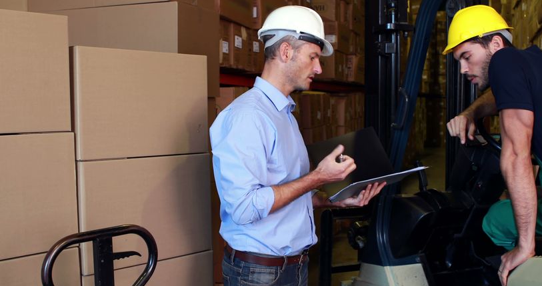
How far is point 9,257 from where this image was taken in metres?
2.07

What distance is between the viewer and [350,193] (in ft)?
7.28

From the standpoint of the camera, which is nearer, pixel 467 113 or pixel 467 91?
pixel 467 113

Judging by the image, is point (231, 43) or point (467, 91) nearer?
point (467, 91)

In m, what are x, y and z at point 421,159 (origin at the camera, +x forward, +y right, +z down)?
(13.27, 3.30, 0.37)

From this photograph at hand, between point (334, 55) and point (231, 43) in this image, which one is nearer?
point (231, 43)

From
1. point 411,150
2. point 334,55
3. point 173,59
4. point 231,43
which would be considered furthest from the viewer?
point 411,150

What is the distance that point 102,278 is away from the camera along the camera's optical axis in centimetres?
180

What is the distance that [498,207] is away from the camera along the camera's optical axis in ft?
7.80

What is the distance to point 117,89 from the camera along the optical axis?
2392 millimetres

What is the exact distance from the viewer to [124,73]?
2.41 meters

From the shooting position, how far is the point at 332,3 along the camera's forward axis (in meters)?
5.95

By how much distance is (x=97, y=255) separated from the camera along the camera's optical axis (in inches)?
70.7

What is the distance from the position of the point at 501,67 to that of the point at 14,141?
167cm

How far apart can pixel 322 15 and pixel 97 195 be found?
415 cm

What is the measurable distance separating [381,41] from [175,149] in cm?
147

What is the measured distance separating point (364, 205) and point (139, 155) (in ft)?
3.18

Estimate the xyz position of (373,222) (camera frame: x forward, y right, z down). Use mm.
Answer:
(2662, 451, 349)

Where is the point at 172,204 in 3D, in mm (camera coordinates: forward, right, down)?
(2582, -417, 259)

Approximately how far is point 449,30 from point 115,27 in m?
1.68

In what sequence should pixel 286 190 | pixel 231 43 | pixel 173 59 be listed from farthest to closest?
pixel 231 43
pixel 173 59
pixel 286 190

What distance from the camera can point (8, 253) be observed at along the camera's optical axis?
6.80ft

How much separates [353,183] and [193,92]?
907 millimetres
